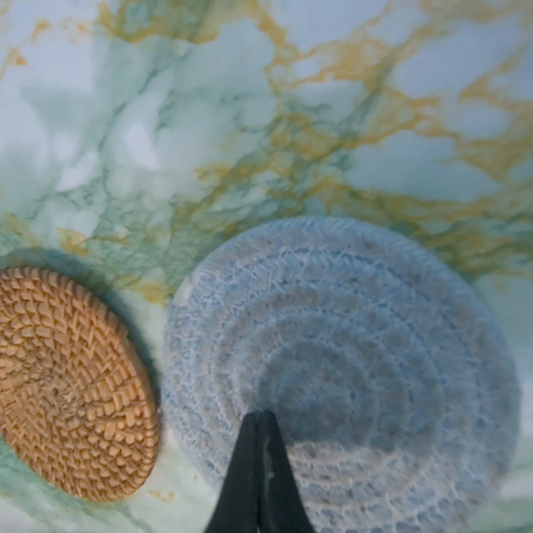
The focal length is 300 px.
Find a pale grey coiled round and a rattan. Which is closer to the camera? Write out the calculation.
Pale grey coiled round: pixel (324, 326), depth ≈ 8.2 cm
Rattan: pixel (58, 371), depth ≈ 12.4 cm
Depths: 8.2 < 12.4
Closer: pale grey coiled round
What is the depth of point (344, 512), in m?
0.09
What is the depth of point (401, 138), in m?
0.07
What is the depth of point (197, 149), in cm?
9.0
